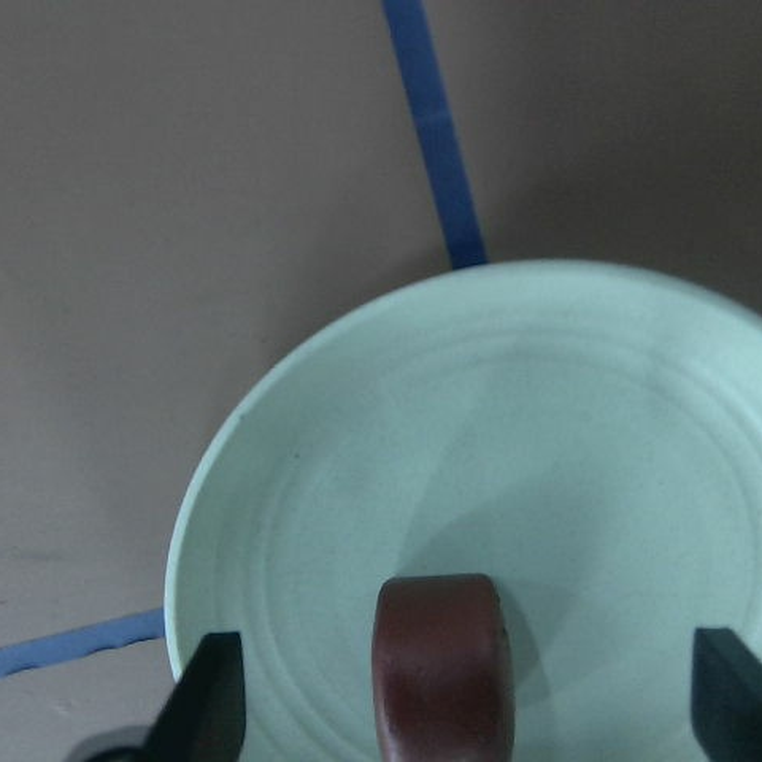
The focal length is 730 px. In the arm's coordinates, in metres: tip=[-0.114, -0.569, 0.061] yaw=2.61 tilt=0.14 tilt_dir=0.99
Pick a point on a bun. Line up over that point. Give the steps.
Bun: pixel (438, 667)
Spot straight below the gripper: (449, 531)
Error right in the image ≈ -0.004 m
Error up in the image ≈ -0.022 m
Image right, in the arm's axes = (cos(yaw), sin(yaw)) = (cos(2.61), sin(2.61)) = (-0.862, 0.507)
Image up, in the arm's axes = (-sin(yaw), cos(yaw)) = (-0.507, -0.862)
Move = error right × image right + error up × image up = -0.004 × (-0.862, 0.507) + (-0.022) × (-0.507, -0.862) = (0.015, 0.017) m
New position = tip + move = (-0.114, -0.569) + (0.015, 0.017) = (-0.099, -0.552) m
Length of the move = √(0.015² + 0.017²) = 0.023 m
Lined up already (within 0.02 m)? 0.023 ≥ 0.02, so no
